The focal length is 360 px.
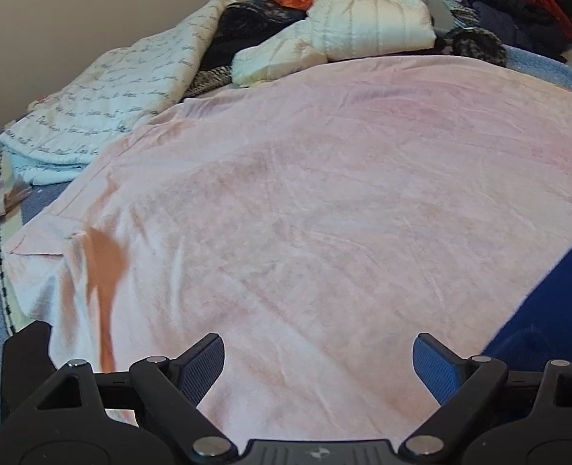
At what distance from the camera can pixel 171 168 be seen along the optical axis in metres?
0.422

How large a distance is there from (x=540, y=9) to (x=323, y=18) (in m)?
1.298

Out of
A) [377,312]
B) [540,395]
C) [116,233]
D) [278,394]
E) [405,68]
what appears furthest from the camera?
[405,68]

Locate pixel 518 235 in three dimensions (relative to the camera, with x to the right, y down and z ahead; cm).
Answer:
(20.9, 0.0, 28.1)

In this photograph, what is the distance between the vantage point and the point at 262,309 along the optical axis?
255 mm

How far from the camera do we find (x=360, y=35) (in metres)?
0.697

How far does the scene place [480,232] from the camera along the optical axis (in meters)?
0.289

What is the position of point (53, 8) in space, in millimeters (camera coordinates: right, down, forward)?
(-1190, -1124, 1276)

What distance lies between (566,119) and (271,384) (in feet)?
2.038

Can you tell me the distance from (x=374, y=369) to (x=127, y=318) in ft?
0.598

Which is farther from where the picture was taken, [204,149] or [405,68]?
[405,68]

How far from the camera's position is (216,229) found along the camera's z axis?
0.321m

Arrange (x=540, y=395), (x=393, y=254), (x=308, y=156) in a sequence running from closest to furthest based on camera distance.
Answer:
(x=540, y=395)
(x=393, y=254)
(x=308, y=156)

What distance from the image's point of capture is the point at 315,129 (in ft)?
1.467

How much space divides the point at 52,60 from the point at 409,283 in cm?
196.3

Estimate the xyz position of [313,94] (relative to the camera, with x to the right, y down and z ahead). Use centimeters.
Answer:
(4.0, -21.8, 54.6)

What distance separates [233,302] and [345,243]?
0.338 ft

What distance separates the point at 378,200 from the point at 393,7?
62.8 centimetres

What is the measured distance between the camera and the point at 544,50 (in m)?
1.255

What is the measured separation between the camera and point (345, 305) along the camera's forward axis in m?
0.251

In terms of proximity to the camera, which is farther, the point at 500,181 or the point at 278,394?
the point at 500,181

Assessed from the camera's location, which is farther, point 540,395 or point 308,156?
point 308,156

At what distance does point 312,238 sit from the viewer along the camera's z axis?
11.93 inches
